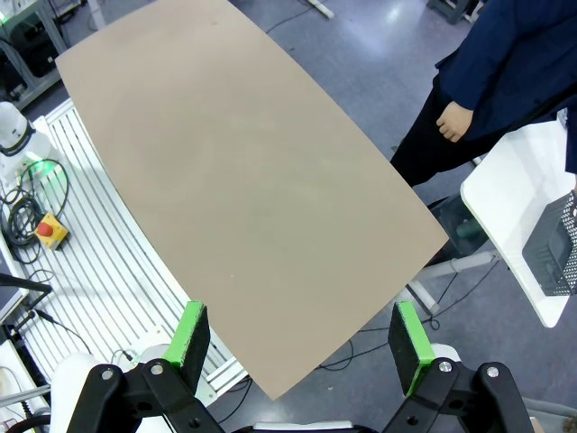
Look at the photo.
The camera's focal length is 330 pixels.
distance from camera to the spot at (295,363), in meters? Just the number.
0.669

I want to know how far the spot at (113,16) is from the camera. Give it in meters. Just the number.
1.935

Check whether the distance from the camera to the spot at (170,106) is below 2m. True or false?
True

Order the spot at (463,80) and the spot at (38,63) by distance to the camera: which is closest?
spot at (463,80)

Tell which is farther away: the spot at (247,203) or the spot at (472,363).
spot at (472,363)

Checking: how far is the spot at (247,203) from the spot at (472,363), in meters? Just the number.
1.698

